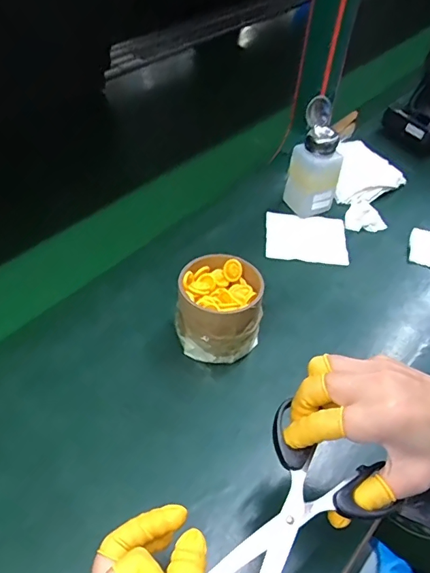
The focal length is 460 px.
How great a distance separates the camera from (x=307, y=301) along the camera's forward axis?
0.536 m

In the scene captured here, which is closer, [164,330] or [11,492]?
[11,492]

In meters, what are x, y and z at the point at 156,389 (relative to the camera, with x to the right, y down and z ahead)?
(-0.056, 0.101, 0.436)

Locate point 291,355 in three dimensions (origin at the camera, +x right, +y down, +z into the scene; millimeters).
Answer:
(82, 75, 486)

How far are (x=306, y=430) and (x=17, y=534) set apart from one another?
0.239 m

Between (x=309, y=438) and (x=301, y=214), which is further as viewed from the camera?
(x=301, y=214)

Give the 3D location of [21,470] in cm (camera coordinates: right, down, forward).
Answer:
(-16.2, 15.3, 36.4)

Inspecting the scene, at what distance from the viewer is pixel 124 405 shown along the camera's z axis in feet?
1.369

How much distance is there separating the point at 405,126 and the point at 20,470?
74.1 centimetres

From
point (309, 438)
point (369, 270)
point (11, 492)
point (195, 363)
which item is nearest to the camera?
point (309, 438)

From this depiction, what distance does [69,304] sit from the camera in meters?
0.513

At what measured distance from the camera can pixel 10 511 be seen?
34.0 centimetres

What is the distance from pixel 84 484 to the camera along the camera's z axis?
1.173 ft

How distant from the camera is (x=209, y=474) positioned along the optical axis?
374mm

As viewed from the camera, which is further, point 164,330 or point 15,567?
point 164,330

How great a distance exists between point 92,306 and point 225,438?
0.691 ft

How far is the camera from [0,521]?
33.5 cm

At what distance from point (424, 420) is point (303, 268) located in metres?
0.323

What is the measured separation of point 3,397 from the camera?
412 millimetres

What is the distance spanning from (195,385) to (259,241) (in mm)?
235

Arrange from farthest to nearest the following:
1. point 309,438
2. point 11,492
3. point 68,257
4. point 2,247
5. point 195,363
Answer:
point 2,247 > point 68,257 > point 195,363 > point 11,492 > point 309,438

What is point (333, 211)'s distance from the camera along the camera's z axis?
0.664 m

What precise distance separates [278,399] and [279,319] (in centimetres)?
10.6
